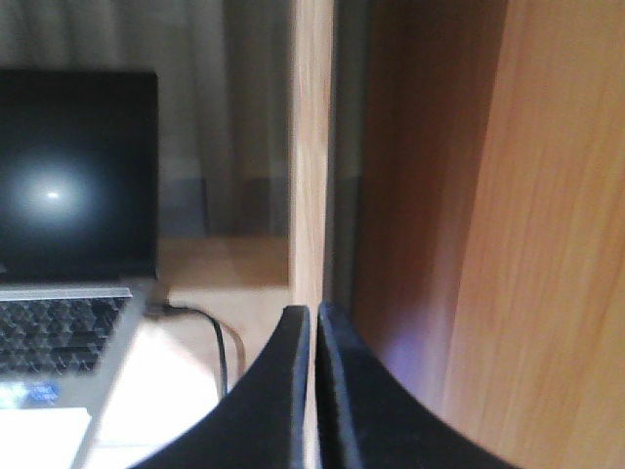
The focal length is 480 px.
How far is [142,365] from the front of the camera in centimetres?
44.1

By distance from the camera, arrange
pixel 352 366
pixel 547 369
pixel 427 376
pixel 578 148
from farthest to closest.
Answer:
1. pixel 427 376
2. pixel 547 369
3. pixel 578 148
4. pixel 352 366

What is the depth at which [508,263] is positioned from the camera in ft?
1.025

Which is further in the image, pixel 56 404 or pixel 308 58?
pixel 56 404

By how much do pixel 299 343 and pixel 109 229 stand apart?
45.4 cm

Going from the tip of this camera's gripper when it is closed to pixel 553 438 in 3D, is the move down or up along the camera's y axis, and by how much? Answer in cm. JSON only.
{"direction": "down", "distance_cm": 9.7}

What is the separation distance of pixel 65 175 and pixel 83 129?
0.050 m

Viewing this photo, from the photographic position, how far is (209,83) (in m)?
0.624

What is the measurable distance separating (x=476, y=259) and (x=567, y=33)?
163 millimetres

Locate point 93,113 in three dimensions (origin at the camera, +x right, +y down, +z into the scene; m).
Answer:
(-0.230, -0.107, 0.499)

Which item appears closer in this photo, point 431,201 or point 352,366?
point 352,366

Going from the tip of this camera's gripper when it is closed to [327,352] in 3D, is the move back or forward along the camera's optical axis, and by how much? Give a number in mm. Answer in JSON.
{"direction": "back", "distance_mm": 28}

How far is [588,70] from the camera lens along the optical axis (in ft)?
0.760

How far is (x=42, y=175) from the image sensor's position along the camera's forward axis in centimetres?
48.7

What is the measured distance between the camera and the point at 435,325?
0.424 m

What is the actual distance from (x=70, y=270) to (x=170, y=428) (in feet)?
0.690

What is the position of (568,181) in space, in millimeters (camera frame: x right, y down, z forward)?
(126, -19, 245)

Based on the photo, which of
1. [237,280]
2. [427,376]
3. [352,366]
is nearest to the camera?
[352,366]

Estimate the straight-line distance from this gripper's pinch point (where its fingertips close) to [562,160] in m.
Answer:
0.188

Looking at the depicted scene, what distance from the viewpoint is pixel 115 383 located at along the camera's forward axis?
0.365 meters

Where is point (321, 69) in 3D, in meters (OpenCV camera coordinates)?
(0.002, -0.076, 0.247)

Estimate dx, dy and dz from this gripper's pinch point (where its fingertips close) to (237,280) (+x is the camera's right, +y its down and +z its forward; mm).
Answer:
(-89, 41, 424)

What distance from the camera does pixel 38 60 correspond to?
59.3cm

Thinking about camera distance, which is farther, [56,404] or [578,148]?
[56,404]

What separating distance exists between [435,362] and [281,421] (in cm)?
39.5

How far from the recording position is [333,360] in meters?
0.089

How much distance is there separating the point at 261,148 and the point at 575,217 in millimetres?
475
